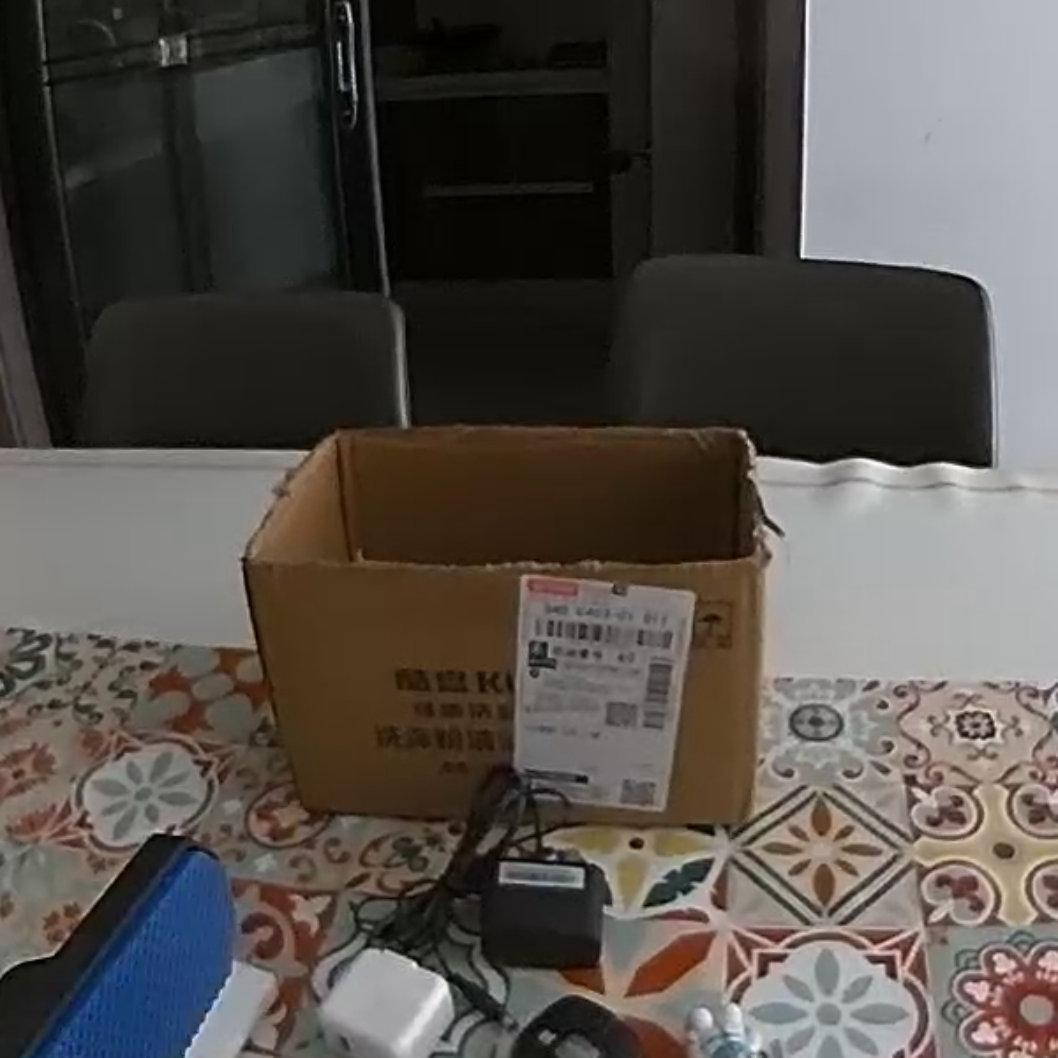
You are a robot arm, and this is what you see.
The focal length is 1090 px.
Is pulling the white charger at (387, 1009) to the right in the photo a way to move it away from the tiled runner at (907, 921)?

no

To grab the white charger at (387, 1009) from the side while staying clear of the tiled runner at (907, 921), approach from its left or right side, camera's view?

left

